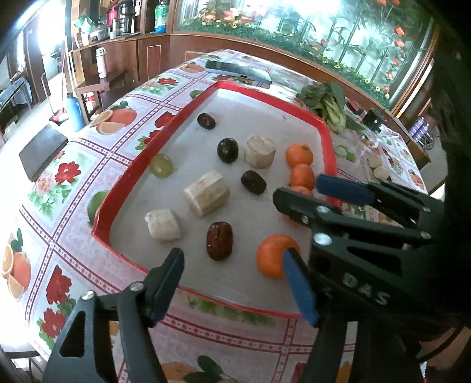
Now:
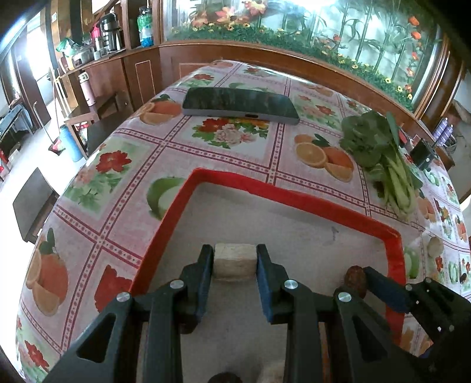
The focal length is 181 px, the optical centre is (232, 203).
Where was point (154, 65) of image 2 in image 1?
[164, 50]
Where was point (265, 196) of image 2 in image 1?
[247, 95]
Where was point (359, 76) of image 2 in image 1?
[341, 75]
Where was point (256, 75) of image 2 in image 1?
[249, 60]
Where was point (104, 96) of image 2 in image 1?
[115, 72]
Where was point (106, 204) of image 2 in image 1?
[165, 94]
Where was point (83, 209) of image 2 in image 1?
[150, 94]
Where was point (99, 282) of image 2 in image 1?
[159, 116]
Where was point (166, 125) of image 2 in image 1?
[196, 74]
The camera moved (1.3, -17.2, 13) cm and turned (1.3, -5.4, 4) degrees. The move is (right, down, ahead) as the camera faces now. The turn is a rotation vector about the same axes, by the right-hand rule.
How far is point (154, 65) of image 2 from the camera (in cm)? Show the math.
In image 1: (164, 50)
Lens distortion: too large to triangulate
Estimated depth ~ 83.5 cm
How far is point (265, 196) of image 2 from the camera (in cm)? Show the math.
In image 1: (247, 95)
Lens distortion: too large to triangulate
Estimated depth ~ 13.6 cm
